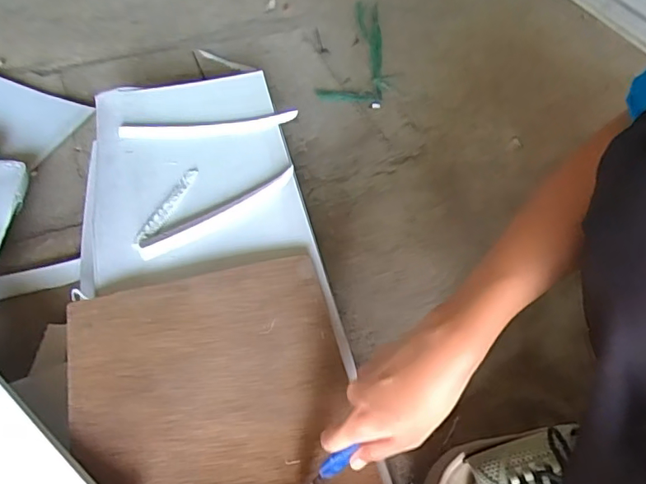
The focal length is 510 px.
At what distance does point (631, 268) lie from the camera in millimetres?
204

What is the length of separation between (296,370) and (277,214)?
17.7 centimetres

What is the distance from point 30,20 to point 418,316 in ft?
2.609

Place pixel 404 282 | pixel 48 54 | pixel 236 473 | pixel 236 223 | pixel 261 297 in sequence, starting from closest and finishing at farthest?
pixel 236 473 → pixel 261 297 → pixel 236 223 → pixel 404 282 → pixel 48 54

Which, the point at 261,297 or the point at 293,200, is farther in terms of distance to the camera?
the point at 293,200

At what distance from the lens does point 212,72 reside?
0.834 meters

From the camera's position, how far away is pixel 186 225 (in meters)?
0.527

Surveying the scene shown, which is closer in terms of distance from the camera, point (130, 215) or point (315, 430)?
point (315, 430)

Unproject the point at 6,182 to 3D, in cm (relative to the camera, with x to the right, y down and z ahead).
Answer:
(-36.7, -6.9, 59.2)

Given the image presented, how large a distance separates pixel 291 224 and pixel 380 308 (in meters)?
0.140

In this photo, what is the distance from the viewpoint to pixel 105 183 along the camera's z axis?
0.569 metres

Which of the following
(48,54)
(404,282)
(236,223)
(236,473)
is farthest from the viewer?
(48,54)

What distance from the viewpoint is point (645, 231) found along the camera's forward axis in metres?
0.199

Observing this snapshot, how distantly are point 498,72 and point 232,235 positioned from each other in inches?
22.68

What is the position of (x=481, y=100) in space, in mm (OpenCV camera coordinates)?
(253, -227, 815)

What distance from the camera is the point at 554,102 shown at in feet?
2.678

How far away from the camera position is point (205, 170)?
58.2 cm

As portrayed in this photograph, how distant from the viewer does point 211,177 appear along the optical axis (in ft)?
1.895

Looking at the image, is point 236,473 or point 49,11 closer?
point 236,473

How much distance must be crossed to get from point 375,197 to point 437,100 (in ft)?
0.759

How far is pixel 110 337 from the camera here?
0.443m

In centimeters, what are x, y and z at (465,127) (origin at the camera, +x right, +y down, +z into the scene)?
(21.6, -17.3, 77.5)

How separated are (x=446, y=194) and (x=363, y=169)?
116 millimetres
